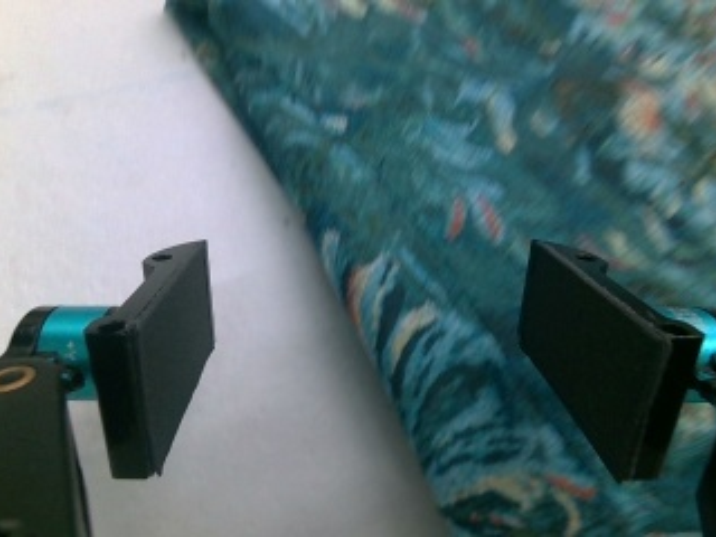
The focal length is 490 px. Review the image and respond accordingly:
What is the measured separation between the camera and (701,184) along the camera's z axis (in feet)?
0.584

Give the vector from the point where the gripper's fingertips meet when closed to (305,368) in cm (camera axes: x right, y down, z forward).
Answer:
(-1.5, 1.7, 0.6)

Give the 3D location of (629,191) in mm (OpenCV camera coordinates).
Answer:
(91, -26, 168)

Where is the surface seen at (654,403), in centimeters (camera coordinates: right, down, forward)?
(4.2, 1.9, 7.2)

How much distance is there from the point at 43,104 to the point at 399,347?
143 mm

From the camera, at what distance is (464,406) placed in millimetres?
111

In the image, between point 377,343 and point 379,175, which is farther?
point 379,175

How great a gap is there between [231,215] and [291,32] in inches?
3.29

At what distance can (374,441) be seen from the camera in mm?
114

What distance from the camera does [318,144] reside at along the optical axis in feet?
0.481

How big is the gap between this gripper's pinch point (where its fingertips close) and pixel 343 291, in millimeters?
11

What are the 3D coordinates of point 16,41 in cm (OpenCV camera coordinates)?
(-12.7, -8.4, 17.1)

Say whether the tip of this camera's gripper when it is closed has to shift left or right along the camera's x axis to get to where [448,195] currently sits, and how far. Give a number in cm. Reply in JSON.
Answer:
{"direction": "right", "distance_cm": 2.5}

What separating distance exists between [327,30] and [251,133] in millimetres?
63

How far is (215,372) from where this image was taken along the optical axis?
4.57 inches

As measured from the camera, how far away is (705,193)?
176mm

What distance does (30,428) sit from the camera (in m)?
0.051

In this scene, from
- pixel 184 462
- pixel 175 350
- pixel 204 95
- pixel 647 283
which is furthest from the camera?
pixel 204 95

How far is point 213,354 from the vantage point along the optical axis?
0.118m

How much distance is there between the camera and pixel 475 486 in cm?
10.5

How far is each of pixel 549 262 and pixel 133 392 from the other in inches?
2.97

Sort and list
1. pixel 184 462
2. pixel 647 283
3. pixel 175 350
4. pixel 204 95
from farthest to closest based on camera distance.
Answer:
pixel 204 95
pixel 647 283
pixel 184 462
pixel 175 350

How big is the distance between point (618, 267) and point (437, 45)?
114 millimetres

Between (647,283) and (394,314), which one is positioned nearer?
(394,314)

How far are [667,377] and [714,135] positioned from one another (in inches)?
6.68

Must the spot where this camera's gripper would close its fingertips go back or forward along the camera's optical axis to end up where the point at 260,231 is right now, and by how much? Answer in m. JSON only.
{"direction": "forward", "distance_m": 0.027}

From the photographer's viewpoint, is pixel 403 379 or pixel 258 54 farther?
pixel 258 54
